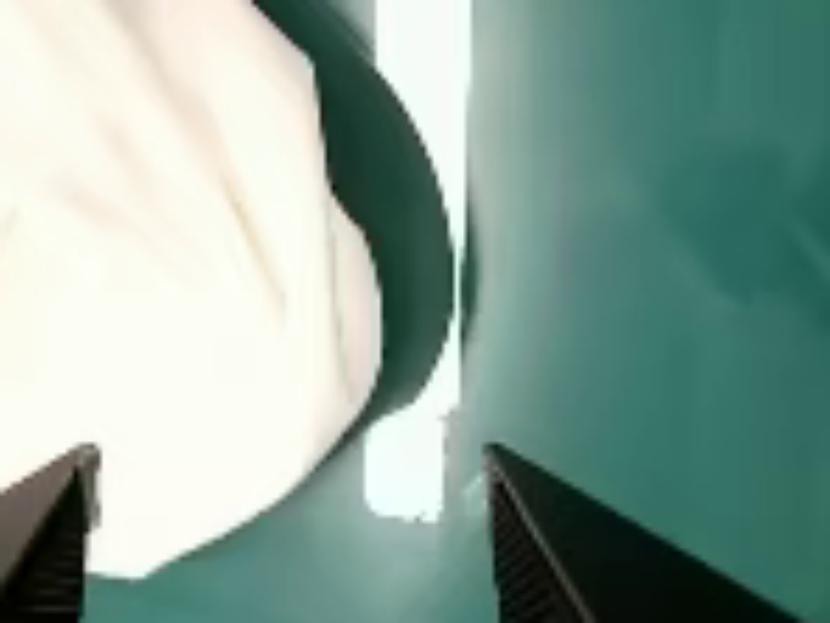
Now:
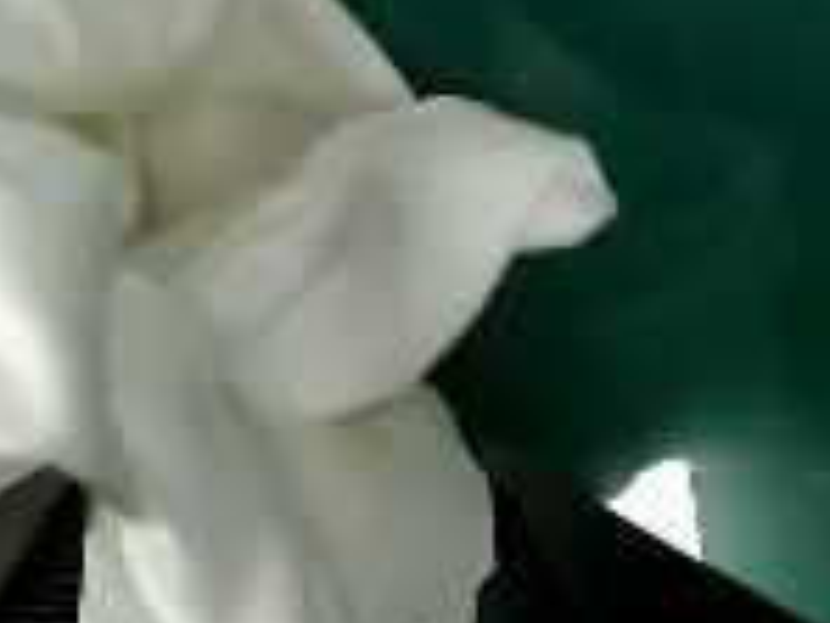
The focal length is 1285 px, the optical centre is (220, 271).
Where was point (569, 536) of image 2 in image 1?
on the gripper
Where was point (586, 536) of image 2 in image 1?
on the gripper
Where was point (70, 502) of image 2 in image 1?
on the gripper
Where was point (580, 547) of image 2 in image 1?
on the gripper
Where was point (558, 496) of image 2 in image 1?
on the gripper
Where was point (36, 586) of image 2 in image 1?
on the gripper
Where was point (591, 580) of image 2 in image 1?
on the gripper
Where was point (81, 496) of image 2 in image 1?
on the gripper
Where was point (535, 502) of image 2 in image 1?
on the gripper
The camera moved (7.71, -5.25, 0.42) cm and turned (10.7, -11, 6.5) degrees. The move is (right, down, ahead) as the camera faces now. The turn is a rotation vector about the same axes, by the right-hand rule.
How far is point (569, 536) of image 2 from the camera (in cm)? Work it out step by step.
In image 1: it moves with the camera, so can't triangulate
Depth by eye ≈ 13.3 cm
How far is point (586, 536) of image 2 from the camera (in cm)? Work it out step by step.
In image 1: it moves with the camera, so can't triangulate
Depth by eye ≈ 13.2 cm
